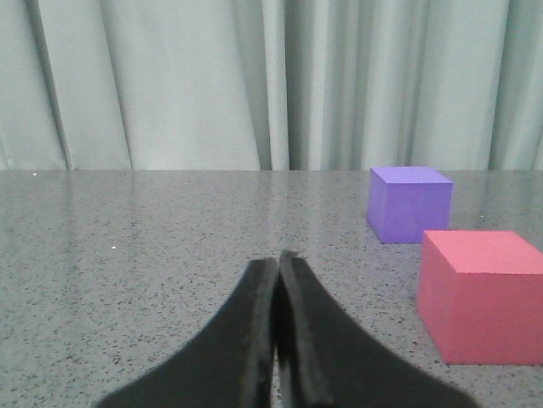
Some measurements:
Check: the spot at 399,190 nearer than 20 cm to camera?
no

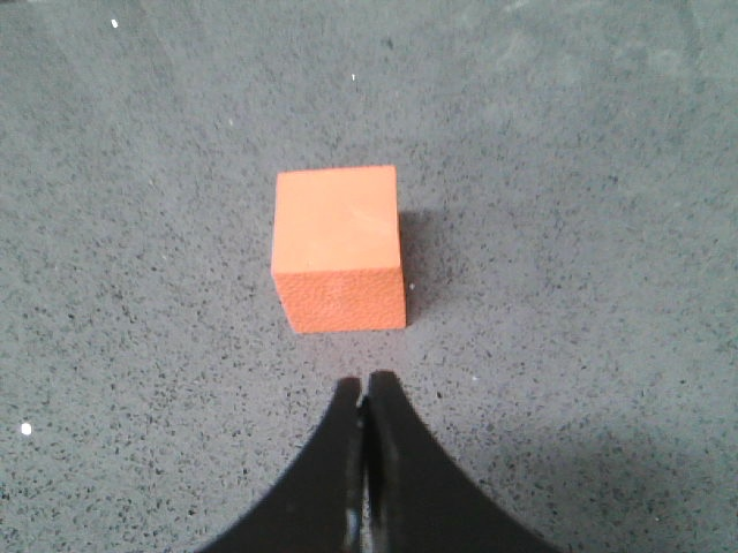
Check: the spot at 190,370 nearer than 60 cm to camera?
yes

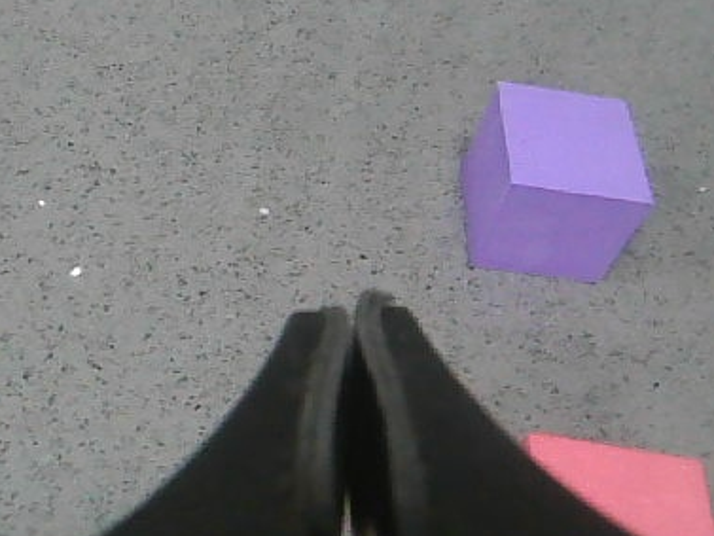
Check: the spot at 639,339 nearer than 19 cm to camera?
no

